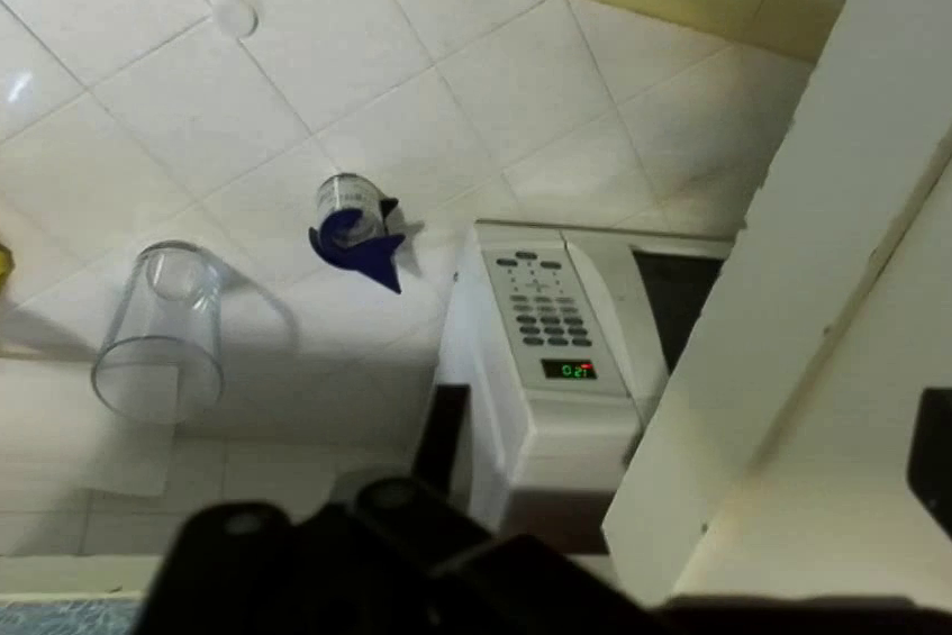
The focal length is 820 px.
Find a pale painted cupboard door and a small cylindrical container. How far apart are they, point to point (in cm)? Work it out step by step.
Pale painted cupboard door: pixel (796, 295), depth ≈ 30.9 cm
Small cylindrical container: pixel (353, 197), depth ≈ 63.6 cm
Gap across the image ≈ 25.3 cm
Depth gap = 63.6 − 30.9 = 32.7 cm
Total distance = √(gap across the image² + depth gap²) = √(25.3² + 32.7²) = 41.3 cm
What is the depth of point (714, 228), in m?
0.777
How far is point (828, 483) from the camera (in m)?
0.301
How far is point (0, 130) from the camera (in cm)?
57.4
